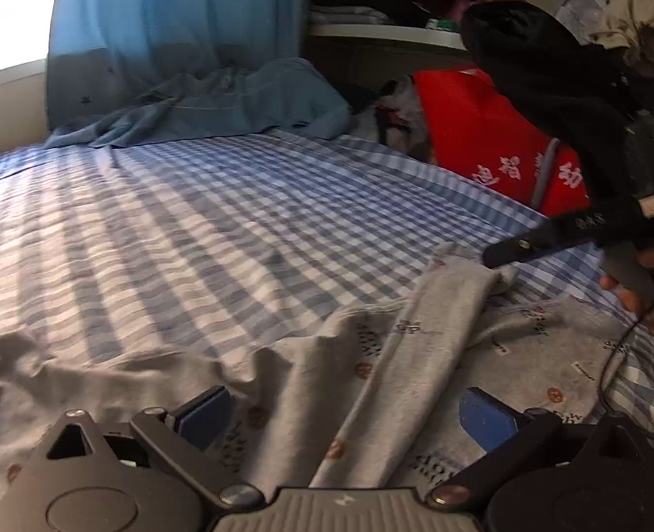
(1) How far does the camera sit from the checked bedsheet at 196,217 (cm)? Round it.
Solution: 45
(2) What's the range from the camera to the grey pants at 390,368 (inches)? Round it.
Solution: 10
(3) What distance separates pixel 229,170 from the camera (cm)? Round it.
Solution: 63
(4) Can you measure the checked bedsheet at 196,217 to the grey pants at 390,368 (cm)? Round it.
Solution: 32
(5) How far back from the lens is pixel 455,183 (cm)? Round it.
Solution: 66
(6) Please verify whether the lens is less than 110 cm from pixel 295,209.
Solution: yes
